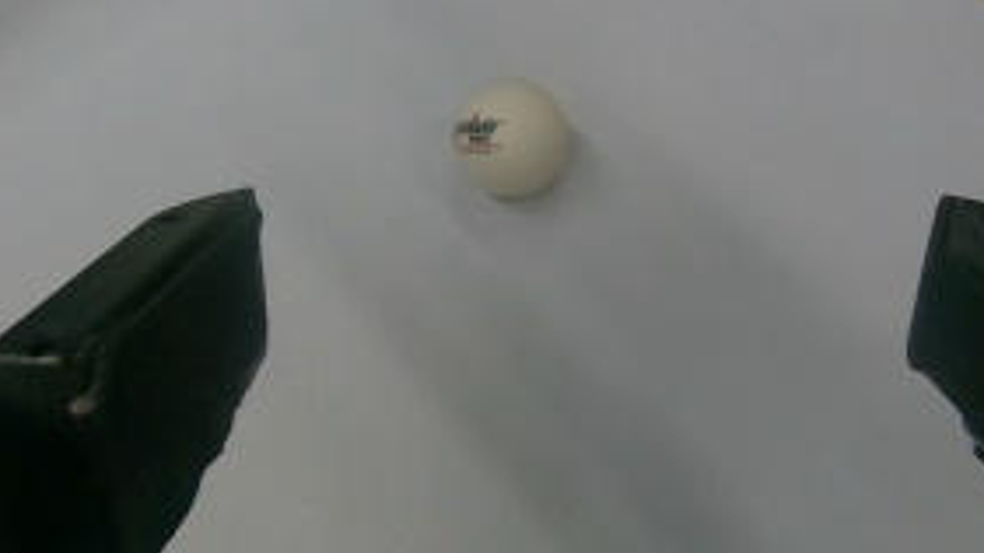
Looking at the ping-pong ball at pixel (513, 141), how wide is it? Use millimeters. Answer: Something like 37 mm.
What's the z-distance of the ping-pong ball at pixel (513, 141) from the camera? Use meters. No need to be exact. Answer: Around 0.24 m.
